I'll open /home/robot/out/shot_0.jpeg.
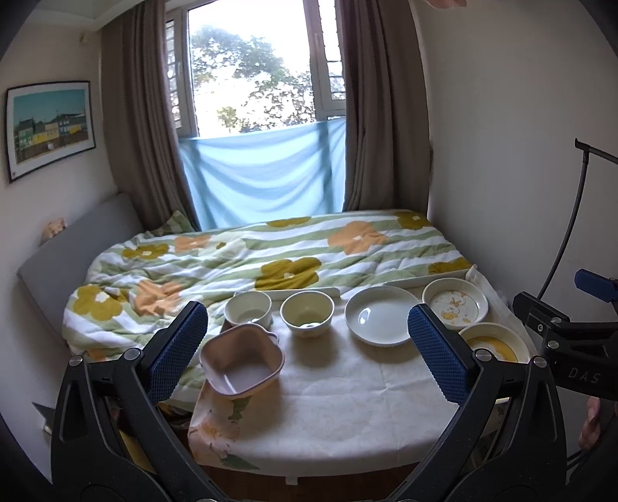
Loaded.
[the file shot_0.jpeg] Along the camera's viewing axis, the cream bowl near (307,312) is 55 centimetres out.
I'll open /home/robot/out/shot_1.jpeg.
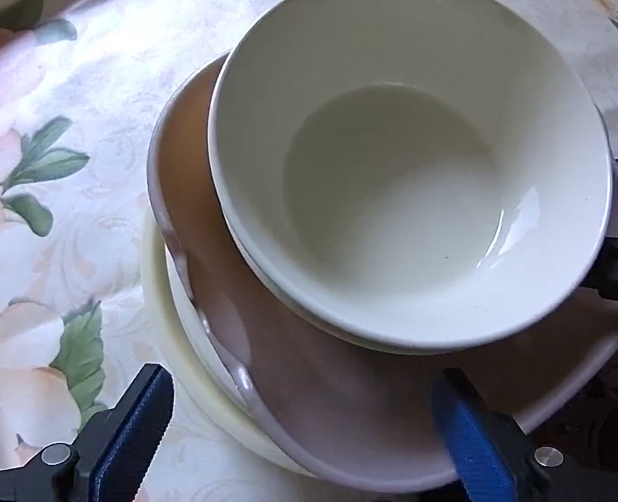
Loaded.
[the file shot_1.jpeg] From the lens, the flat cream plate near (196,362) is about 16 centimetres away.
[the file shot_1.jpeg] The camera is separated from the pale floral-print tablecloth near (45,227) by 20 centimetres.
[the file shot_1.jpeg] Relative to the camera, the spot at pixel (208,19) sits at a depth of 25 centimetres.
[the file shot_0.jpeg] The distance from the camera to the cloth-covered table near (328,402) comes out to 36 centimetres.
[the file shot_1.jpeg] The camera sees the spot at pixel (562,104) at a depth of 11 centimetres.
